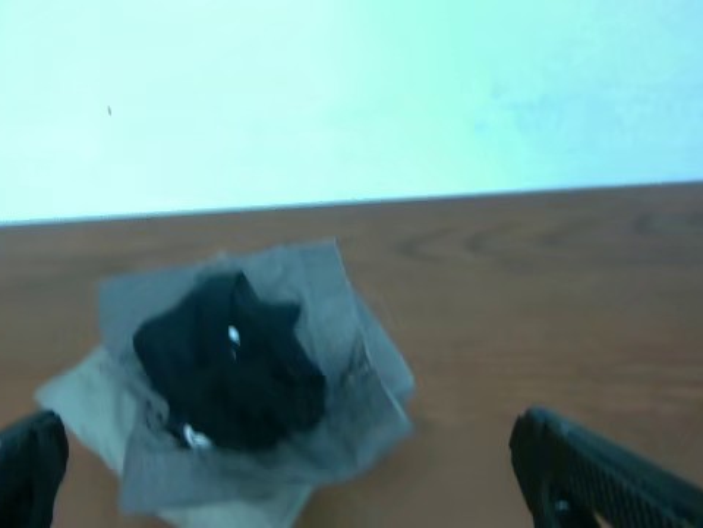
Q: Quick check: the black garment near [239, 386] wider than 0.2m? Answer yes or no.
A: No
